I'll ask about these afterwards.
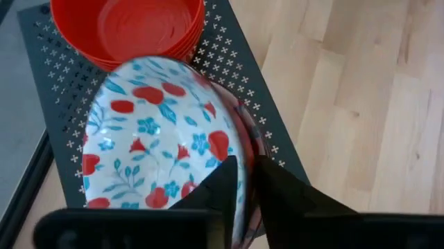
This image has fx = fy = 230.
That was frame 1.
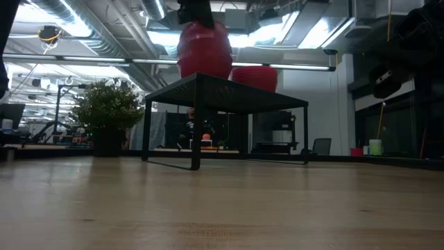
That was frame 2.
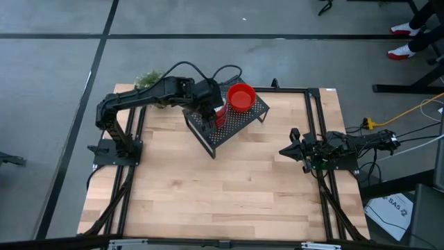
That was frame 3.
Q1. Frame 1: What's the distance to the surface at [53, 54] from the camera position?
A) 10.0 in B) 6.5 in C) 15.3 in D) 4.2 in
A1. A

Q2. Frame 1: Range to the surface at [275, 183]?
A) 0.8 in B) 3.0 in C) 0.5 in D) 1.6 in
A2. B

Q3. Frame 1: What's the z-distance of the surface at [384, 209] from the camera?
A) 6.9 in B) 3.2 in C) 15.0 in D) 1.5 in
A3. C

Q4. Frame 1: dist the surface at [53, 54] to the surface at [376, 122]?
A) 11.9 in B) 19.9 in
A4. B

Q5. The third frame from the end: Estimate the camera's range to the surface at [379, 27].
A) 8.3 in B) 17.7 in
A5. B

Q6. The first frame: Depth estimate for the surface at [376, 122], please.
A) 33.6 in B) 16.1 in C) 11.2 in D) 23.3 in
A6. B

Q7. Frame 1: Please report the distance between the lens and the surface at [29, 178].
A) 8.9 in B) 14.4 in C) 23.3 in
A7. B

